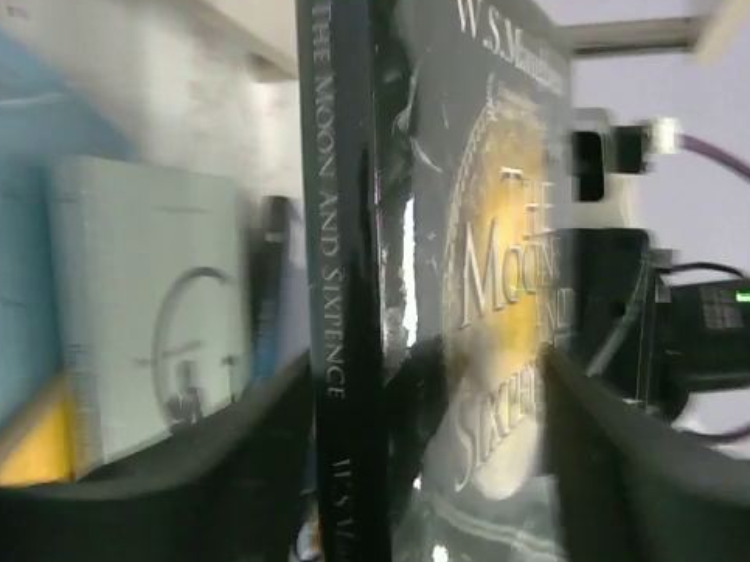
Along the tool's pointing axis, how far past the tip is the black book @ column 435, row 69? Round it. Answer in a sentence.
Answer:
Counting only the direction the gripper points, the black book @ column 435, row 69 is ahead of the jaw tips by 4 centimetres.
